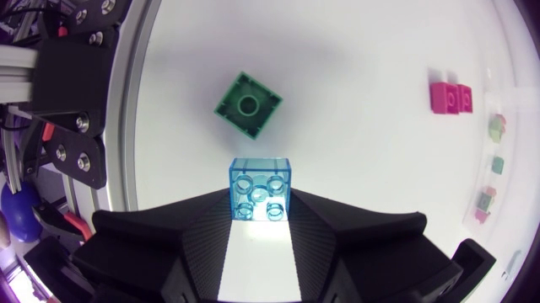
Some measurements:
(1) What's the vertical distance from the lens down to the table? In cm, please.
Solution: 14.1
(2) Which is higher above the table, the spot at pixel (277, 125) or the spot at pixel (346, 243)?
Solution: spot at pixel (346, 243)
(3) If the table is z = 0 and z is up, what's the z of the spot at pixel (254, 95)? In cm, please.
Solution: 1.9
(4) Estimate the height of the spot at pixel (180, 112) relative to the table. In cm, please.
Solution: 0.0
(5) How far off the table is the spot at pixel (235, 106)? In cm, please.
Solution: 1.8
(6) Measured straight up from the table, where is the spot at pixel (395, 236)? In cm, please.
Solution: 10.7
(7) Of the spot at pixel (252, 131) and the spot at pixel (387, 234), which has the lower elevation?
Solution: spot at pixel (252, 131)
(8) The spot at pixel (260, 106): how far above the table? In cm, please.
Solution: 1.9
